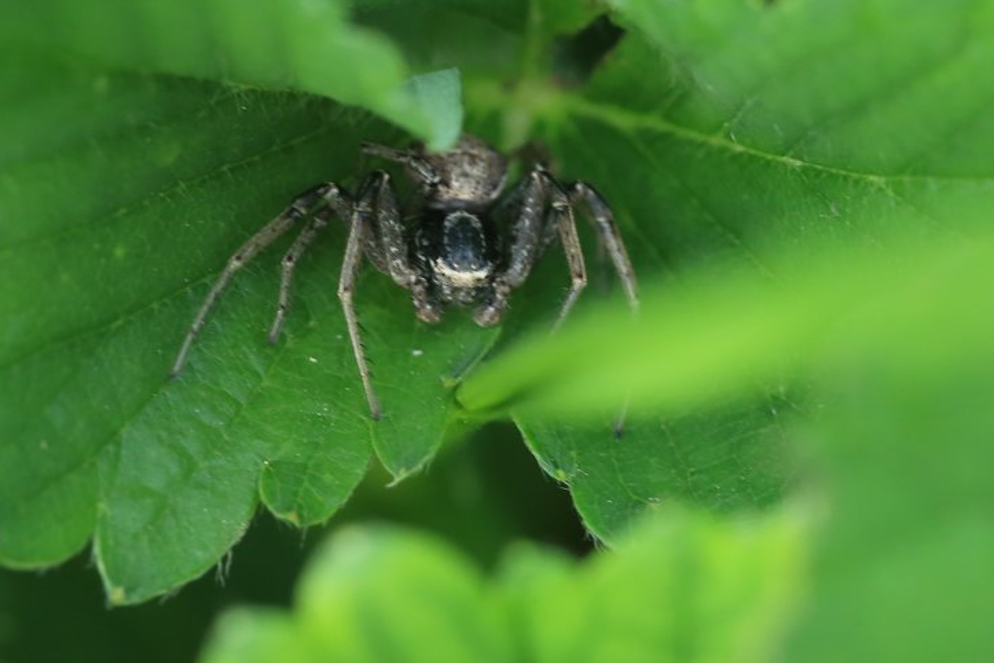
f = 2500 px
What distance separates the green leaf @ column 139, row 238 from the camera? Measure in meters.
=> The camera is 0.109 m from the green leaf @ column 139, row 238.
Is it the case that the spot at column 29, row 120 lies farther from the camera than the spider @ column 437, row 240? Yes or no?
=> No
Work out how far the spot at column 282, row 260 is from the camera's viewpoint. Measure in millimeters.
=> Close to 114 mm.
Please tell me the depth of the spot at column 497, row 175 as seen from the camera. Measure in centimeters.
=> The depth is 13.1 cm.
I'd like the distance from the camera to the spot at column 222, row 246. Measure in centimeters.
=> Close to 11.3 cm.
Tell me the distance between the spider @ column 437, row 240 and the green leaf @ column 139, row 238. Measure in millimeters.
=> About 23 mm apart.
